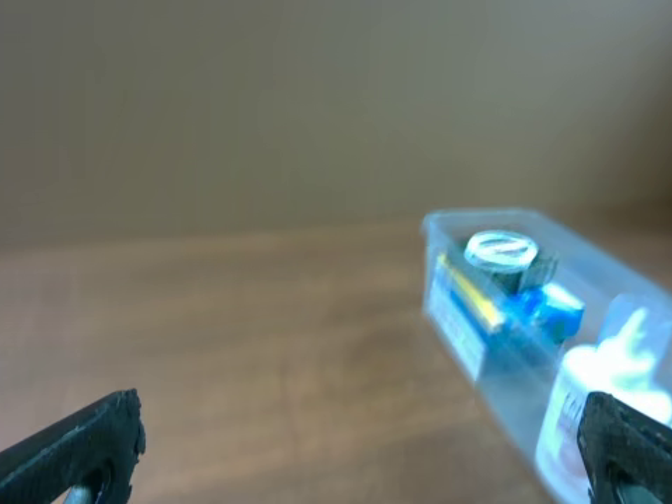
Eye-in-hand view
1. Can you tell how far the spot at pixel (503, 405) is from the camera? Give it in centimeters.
About 33.4 centimeters
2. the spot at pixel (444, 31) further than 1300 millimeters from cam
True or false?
False
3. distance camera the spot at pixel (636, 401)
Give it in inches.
About 8.7 inches
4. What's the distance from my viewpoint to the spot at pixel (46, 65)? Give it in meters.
About 0.475 meters
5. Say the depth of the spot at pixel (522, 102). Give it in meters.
About 0.640 meters
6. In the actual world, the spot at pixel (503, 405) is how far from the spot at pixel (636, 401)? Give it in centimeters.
About 12.3 centimeters
